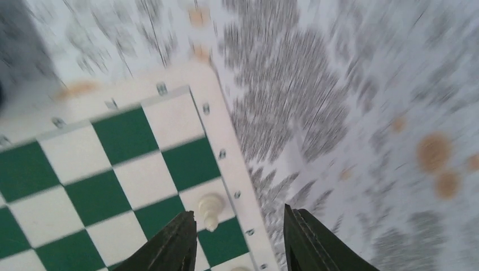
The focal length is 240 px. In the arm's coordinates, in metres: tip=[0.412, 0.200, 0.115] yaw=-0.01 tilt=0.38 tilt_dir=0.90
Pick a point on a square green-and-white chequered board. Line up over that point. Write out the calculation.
Square green-and-white chequered board: at (105, 170)
Where the gripper would land: (216, 162)
Offset right in the picture ≈ -0.083 m
Offset up in the picture ≈ -0.001 m
Picture right, in the arm's axes = (cos(yaw), sin(yaw)) = (cos(-0.01), sin(-0.01)) = (1.000, -0.010)
Picture up, in the arm's axes = (-sin(yaw), cos(yaw)) = (0.010, 1.000)
Move = offset right × picture right + offset up × picture up = -0.083 × (1.000, -0.010) + (-0.001) × (0.010, 1.000) = (-0.083, 0.000) m
Goal = tip + move = (0.412, 0.200) + (-0.083, 0.000) = (0.329, 0.200) m
Distance to move = √((-0.083)² + 0.000²) = 0.083 m
Lined up to begin with (within 0.02 m)? 0.083 ≥ 0.02, so no
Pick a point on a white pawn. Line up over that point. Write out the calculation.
White pawn: at (210, 205)
Where the gripper would land: (216, 162)
Offset right in the picture ≈ -0.007 m
Offset up in the picture ≈ -0.036 m
Picture right, in the arm's axes = (cos(yaw), sin(yaw)) = (cos(-0.01), sin(-0.01)) = (1.000, -0.010)
Picture up, in the arm's axes = (-sin(yaw), cos(yaw)) = (0.010, 1.000)
Move = offset right × picture right + offset up × picture up = -0.007 × (1.000, -0.010) + (-0.036) × (0.010, 1.000) = (-0.007, -0.036) m
Goal = tip + move = (0.412, 0.200) + (-0.007, -0.036) = (0.405, 0.164) m
Distance to move = √((-0.007)² + (-0.036)²) = 0.037 m
Lined up to begin with (within 0.02 m)? 0.037 ≥ 0.02, so no
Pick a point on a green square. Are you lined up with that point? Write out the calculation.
Green square: at (27, 173)
Where the gripper would land: (216, 162)
Offset right in the picture ≈ -0.134 m
Offset up in the picture ≈ 0.001 m
Picture right, in the arm's axes = (cos(yaw), sin(yaw)) = (cos(-0.01), sin(-0.01)) = (1.000, -0.010)
Picture up, in the arm's axes = (-sin(yaw), cos(yaw)) = (0.010, 1.000)
Move = offset right × picture right + offset up × picture up = -0.134 × (1.000, -0.010) + 0.001 × (0.010, 1.000) = (-0.134, 0.002) m
Goal = tip + move = (0.412, 0.200) + (-0.134, 0.002) = (0.278, 0.202) m
Distance to move = √((-0.134)² + 0.002²) = 0.134 m
Lined up (within 0.02 m)? 0.134 ≥ 0.02, so no
